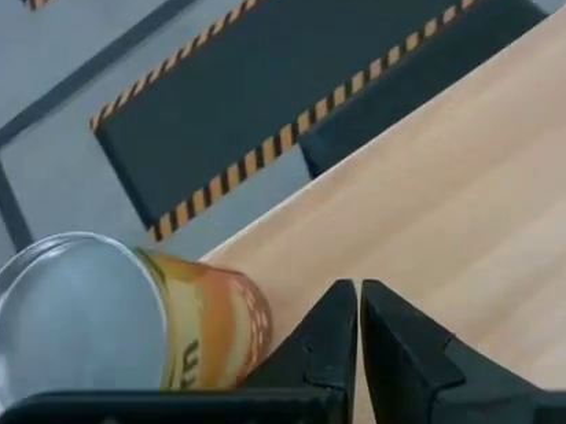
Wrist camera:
Q1. quick q: the surface at (91, 83) farther from cam than the surface at (132, 297)?
A1. yes

Q2. Say the depth of the surface at (504, 362).
A2. approximately 18.4 centimetres

Q3. From where this photo was taken, how far away is the surface at (142, 330)?
A3. approximately 12.3 centimetres

